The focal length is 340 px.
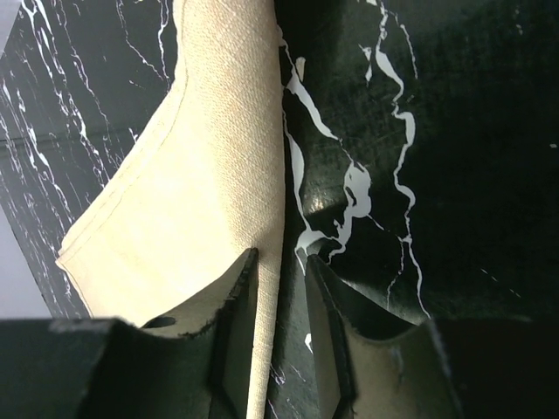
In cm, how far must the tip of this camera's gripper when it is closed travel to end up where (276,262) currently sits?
0.8

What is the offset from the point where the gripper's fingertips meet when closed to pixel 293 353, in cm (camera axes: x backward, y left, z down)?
(-3.5, -0.8, 5.7)

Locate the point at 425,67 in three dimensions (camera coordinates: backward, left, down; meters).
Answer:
(-0.097, -0.041, -0.042)

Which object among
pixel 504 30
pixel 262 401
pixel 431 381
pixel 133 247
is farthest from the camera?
pixel 133 247

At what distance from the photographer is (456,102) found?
0.095 metres

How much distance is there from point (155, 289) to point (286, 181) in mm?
180

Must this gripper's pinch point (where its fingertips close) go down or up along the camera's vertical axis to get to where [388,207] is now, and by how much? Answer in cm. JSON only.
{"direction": "up", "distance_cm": 2.1}

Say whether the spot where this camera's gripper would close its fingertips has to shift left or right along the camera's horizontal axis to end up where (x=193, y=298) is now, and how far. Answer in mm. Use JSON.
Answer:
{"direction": "left", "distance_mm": 22}

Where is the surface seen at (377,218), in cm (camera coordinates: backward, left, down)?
(-12.3, -3.4, 0.2)

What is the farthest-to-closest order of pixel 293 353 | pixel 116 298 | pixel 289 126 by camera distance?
pixel 116 298
pixel 293 353
pixel 289 126

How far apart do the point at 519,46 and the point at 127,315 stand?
37.1 centimetres

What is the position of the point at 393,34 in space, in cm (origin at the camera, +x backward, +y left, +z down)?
(-9.9, -3.2, -5.2)

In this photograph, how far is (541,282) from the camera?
9.6 centimetres

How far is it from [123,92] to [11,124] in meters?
0.292

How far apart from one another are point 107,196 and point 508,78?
276mm

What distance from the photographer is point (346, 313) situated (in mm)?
80

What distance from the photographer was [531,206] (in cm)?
9.1

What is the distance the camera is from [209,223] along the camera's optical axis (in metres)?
0.192

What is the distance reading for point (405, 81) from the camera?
10.2 cm

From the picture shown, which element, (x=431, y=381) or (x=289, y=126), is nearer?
(x=431, y=381)

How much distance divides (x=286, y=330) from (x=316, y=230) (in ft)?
0.224

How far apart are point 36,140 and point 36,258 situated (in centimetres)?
31.9

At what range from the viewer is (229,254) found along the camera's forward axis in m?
0.179

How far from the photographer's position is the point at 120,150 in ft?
0.784

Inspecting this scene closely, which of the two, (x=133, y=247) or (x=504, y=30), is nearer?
(x=504, y=30)

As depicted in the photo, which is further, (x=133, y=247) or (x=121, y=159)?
(x=133, y=247)

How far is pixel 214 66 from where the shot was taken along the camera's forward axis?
0.388ft
